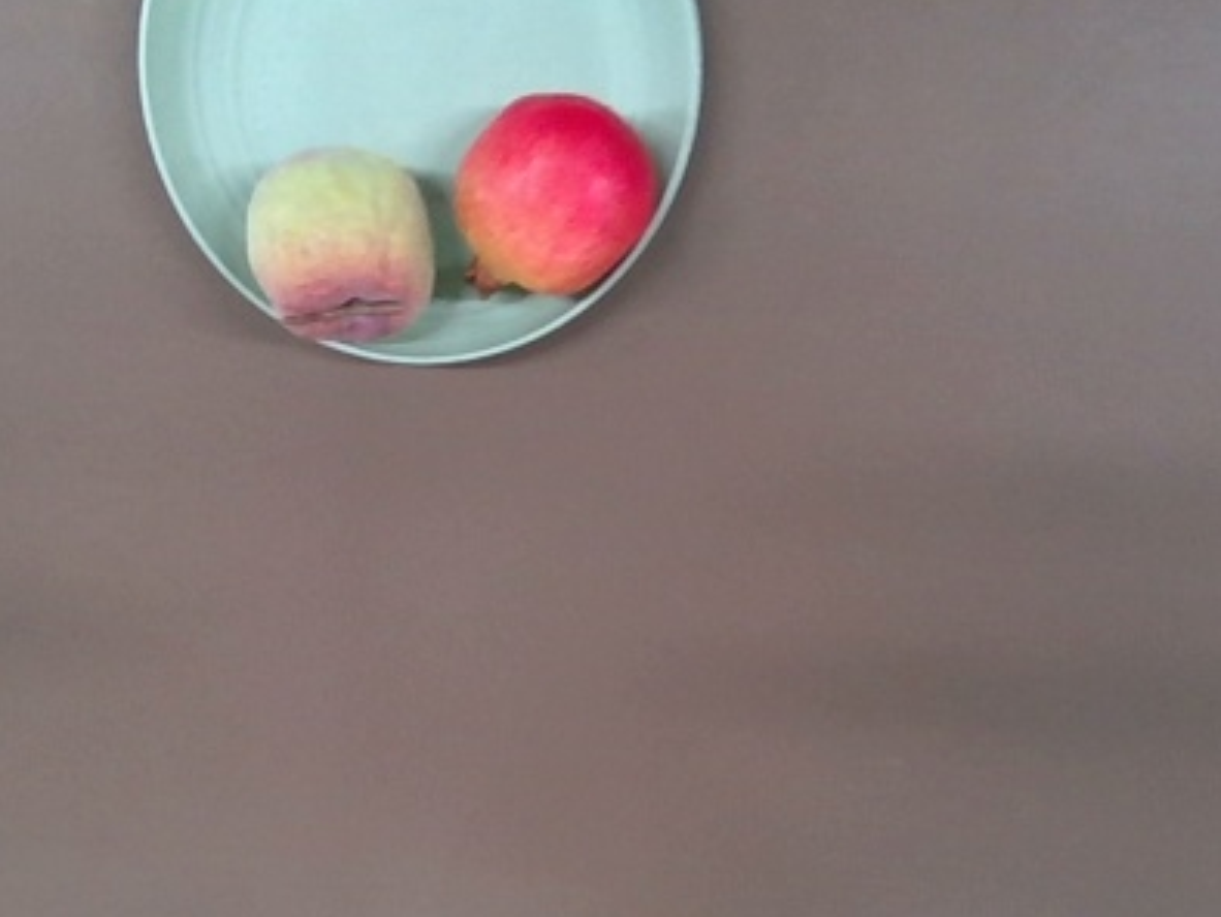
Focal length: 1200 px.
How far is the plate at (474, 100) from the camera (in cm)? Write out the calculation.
Actual size ≈ 23.0 cm
Opposite edges: (141, 100), (701, 100)
Apparent size = 701 - 141 = 560 px
Distance = focal length × actual size / apparent size = 1200 × 23.0 / 560 = 49.3 cm
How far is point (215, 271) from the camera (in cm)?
53.7
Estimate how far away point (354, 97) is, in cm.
50.8
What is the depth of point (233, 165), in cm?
51.3
